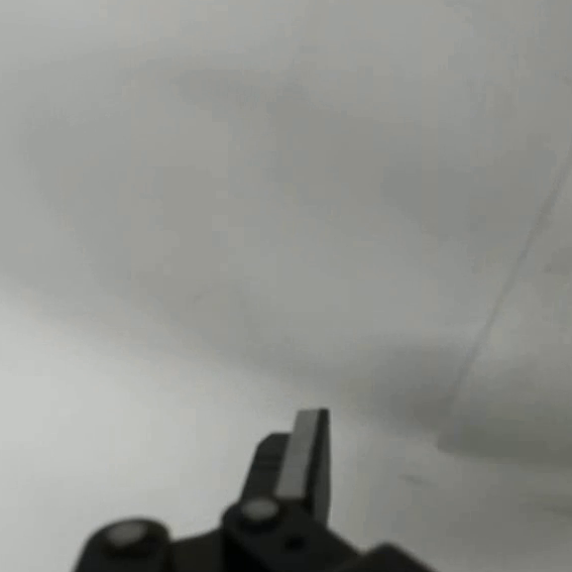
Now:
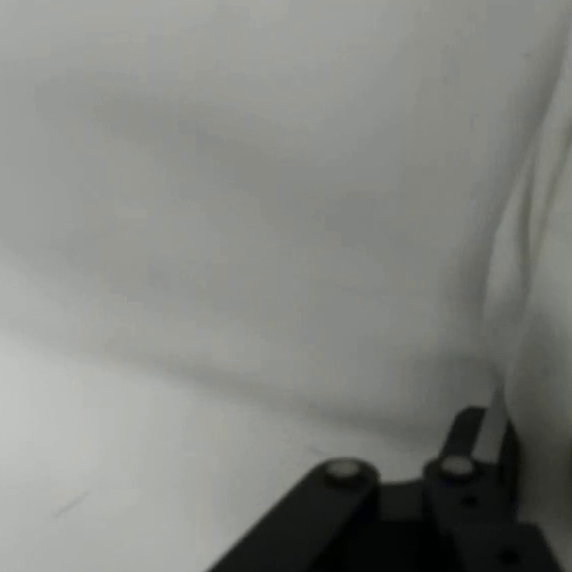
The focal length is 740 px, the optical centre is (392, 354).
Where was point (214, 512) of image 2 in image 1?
hidden
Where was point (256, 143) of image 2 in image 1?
[327, 196]
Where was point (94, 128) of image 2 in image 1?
[182, 202]
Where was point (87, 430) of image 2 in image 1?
[199, 475]
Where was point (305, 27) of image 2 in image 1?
[360, 86]
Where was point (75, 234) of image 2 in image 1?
[173, 298]
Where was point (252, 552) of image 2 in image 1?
on the gripper
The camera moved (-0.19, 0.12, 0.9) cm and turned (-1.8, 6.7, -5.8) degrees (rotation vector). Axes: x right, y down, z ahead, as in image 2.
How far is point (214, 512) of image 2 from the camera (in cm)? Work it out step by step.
Same point in image 1: hidden, so can't triangulate
Estimated depth ~ 21.0 cm
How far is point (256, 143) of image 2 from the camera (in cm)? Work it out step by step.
Same point in image 1: (327, 196)
Lens distortion: small
With the camera's turn undone = (327, 196) rotated by (1.8, -6.7, 5.8) degrees = (256, 158)
Disparity in y = 158 - 143 = 15 px
Pixels from centre = 158 - 354 = -196 px
Depth = (focal length * move down - pixels from centre * move ahead) / disparity = (740 * 0.12 - (-196) * 0.9) / 15 = (88.8 - (-176.4)) / 15 = 265.2 / 15 = 17.7 cm
